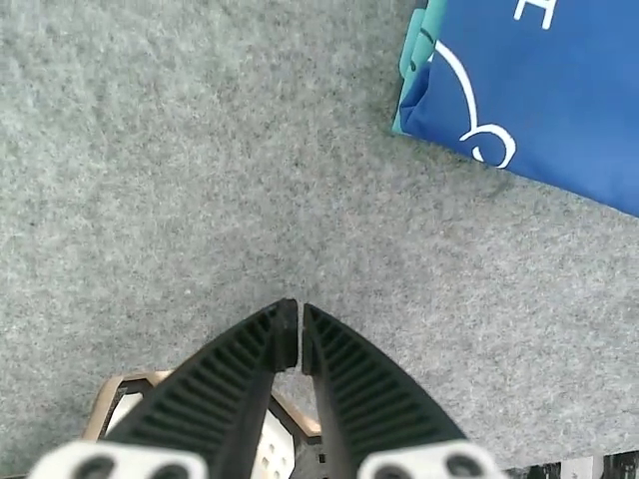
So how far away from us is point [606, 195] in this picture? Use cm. 20.8 cm
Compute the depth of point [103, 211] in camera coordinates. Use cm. 22.3 cm
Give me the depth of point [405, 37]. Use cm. 21.6 cm
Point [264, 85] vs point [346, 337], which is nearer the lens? point [346, 337]
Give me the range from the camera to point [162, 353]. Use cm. 24.2 cm
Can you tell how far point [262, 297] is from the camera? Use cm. 24.1 cm
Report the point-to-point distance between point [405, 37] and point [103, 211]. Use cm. 17.0 cm
